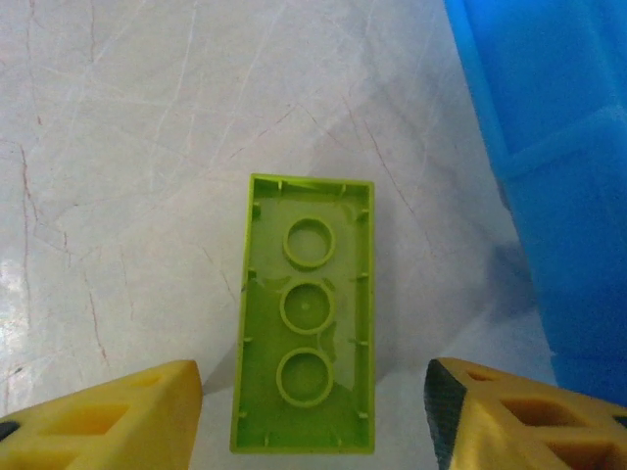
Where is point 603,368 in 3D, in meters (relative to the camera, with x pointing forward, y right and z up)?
(0.069, 0.053, -0.024)

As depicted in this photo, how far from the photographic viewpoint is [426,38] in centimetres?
12.6

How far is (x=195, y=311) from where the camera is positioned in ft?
0.328

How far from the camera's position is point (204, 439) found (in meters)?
0.094

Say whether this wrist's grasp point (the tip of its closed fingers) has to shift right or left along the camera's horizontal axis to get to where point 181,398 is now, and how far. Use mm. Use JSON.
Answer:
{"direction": "left", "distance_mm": 28}

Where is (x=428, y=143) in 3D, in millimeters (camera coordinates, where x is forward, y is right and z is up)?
(117, 37, 28)

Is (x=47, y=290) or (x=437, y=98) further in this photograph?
(x=437, y=98)

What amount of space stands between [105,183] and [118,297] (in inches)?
1.24

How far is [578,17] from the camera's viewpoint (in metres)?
0.068

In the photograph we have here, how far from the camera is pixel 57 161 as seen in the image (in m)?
0.105

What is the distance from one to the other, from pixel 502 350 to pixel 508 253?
28 mm

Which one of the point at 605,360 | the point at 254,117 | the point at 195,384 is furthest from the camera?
the point at 254,117

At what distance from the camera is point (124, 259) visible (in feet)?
0.331

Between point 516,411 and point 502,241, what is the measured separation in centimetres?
5.5

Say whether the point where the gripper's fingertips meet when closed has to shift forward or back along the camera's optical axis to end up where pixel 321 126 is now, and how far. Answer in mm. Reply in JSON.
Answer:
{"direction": "forward", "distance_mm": 22}

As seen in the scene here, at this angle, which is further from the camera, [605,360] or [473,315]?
[473,315]

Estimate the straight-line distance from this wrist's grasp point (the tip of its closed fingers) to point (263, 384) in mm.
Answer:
13

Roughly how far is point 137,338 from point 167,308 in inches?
0.39

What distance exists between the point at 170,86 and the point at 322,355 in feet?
0.288

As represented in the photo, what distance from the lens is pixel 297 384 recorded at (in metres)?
0.088

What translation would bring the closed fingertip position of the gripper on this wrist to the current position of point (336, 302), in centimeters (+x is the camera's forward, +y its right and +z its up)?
(0.0, 0.5, 1.9)

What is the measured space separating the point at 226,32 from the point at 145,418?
109 millimetres

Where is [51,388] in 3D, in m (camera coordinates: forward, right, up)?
(0.093, -0.063, -0.037)

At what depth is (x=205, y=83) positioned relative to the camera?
0.375 feet

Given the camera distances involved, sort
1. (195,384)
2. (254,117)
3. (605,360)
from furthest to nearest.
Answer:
1. (254,117)
2. (195,384)
3. (605,360)

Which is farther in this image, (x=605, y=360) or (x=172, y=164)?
(x=172, y=164)

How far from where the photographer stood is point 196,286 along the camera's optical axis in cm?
10.1
